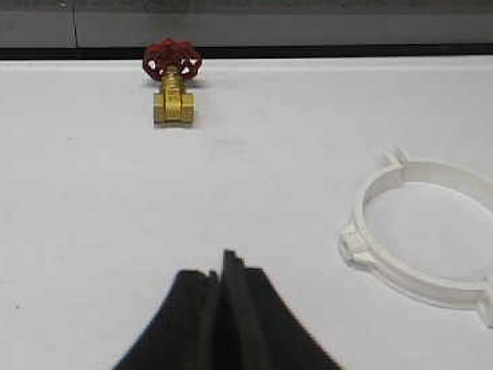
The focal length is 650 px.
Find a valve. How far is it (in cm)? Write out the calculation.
Location: (173, 63)
Edge pixels: (172, 39), (172, 120)
Span in pixels = 120 - 39 = 81 px
Actual span ≈ 7.2 cm
Depth = focal length · actual span / span in pixels = 650 · 7.2 / 81 = 57.8 cm
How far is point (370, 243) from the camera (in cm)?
43.4
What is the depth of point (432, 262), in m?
0.449
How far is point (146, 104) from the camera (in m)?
0.568
